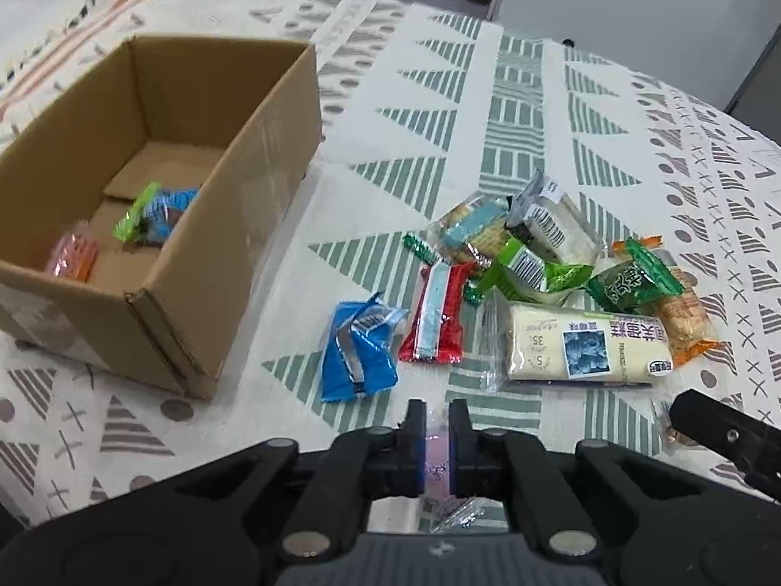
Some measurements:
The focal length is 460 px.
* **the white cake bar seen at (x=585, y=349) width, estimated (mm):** 39
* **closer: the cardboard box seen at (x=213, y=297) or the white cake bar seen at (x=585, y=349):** cardboard box
